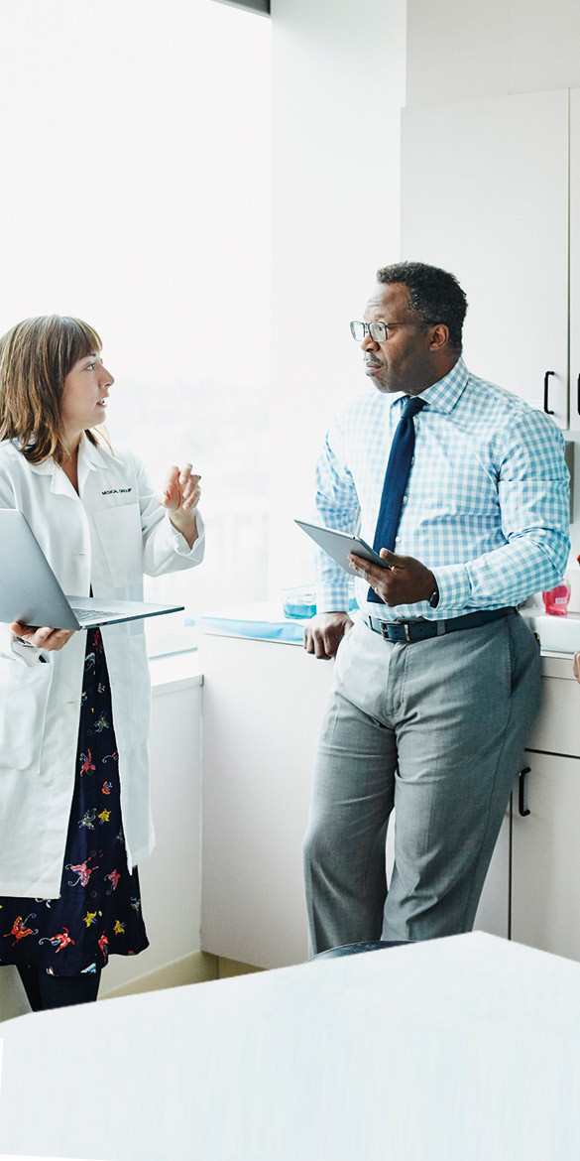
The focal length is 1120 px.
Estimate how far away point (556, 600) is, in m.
2.498
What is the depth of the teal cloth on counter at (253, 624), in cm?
265.0
